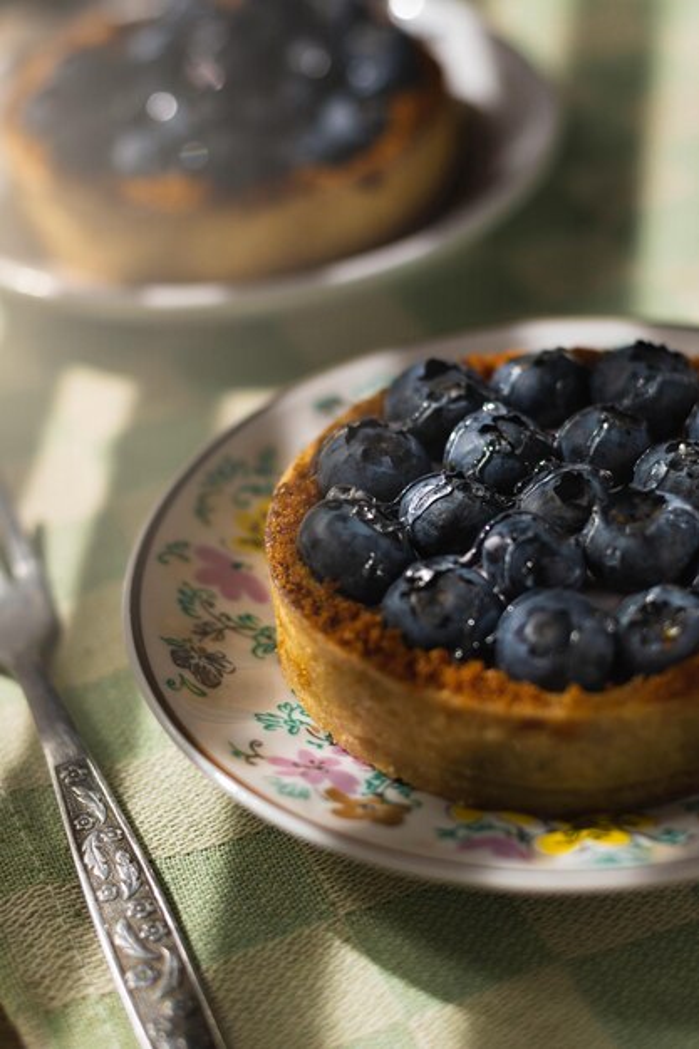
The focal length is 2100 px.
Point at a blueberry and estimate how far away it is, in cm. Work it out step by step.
Position in the image: (555, 640)
Edge pixels: (498, 629), (614, 654)
Size in pixels = sqrt((614 - 498)^2 + (654 - 629)^2) = 119 px
Real size: about 1.7 cm
Depth = focal length * real size / size in pixels = 2100 * 1.7 / 119 = 30.0 cm
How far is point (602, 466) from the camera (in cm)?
33.3
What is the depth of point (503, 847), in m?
0.300
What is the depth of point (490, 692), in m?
0.303
